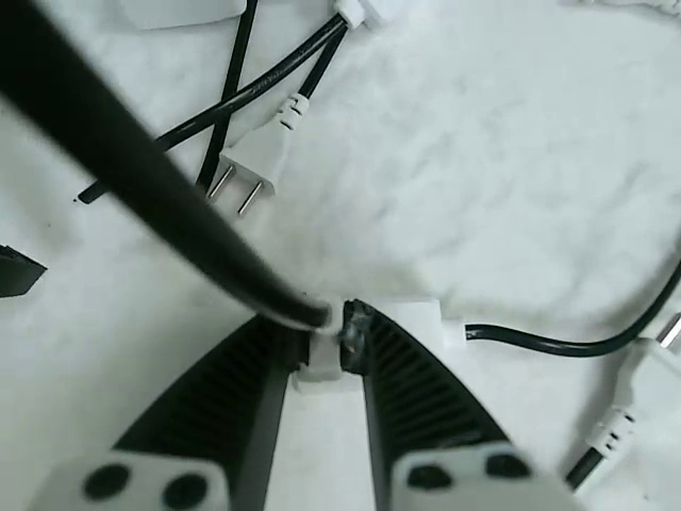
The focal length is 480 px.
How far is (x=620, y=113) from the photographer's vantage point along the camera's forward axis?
0.185 m

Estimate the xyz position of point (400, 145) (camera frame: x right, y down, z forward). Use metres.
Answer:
(0.020, -0.043, 0.187)

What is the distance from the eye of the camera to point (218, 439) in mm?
86

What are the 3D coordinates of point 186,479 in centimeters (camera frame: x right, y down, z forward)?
(-2.5, 3.4, 7.4)

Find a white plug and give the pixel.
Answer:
[320, 373]

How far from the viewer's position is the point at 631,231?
0.590 ft

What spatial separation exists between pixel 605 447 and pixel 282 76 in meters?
0.174

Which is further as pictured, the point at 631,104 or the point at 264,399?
the point at 631,104

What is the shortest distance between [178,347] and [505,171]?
0.139 m

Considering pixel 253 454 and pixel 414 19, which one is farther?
pixel 414 19

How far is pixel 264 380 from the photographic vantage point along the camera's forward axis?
103 millimetres

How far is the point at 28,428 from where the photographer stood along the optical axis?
17.2 centimetres

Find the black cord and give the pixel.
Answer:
(139, 171)

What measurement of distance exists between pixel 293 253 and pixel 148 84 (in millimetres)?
90

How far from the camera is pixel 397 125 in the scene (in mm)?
188

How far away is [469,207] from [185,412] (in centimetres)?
12.9

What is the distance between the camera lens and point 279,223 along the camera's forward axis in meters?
0.184

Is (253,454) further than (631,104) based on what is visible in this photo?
No

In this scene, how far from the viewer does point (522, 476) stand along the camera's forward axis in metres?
0.077
